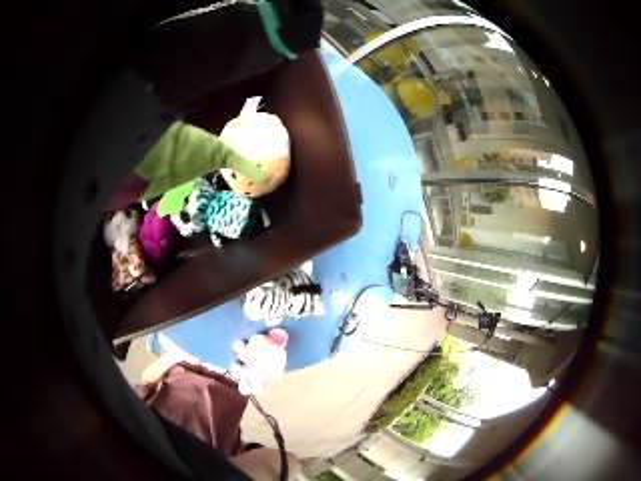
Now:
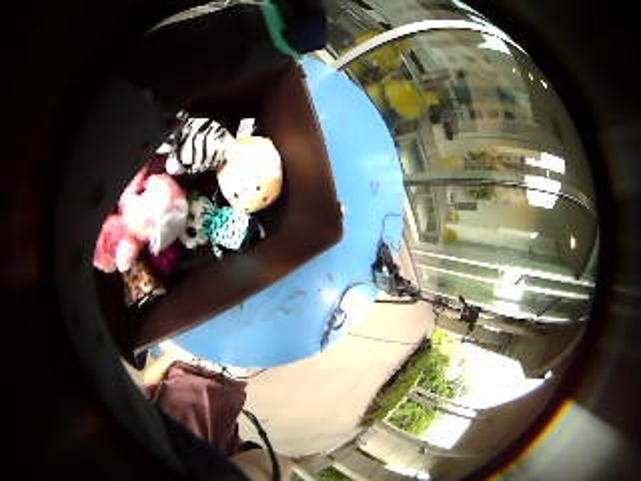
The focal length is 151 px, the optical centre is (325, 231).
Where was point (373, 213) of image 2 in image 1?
[391, 209]
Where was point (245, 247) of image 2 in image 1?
[246, 236]
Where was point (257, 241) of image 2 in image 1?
[260, 230]
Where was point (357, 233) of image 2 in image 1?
[374, 231]
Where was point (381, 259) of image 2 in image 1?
[399, 259]
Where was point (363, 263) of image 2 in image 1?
[379, 264]
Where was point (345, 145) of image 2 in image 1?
[360, 136]
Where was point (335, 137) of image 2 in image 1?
[350, 127]
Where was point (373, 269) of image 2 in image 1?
[390, 270]
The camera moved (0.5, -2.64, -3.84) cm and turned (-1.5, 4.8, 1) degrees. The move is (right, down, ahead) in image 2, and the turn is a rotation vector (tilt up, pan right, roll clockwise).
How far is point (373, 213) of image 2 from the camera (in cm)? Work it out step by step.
In image 1: (391, 209)
Lens distortion: small
Without the rotation = (391, 209) rotated by (1.5, -4.8, -1) degrees = (376, 205)
Disparity in y = 205 - 213 = -8 px, too small to triangulate
Depth by eye ≈ 58.2 cm
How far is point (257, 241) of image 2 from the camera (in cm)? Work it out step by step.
In image 1: (260, 230)
Lens distortion: small
Without the rotation = (260, 230) rotated by (1.5, -4.8, -1) degrees = (244, 227)
Disparity in y = 227 - 241 = -14 px
Pixels from centre = 227 - 231 = -4 px
Depth = (focal length · move down - pixels from centre · move ahead) / disparity = (151 · (-2.64) - (-4) · (-3.84)) / (-14) = (-398.64 - 15.36) / (-14) = -414 / (-14) = 29.6 cm
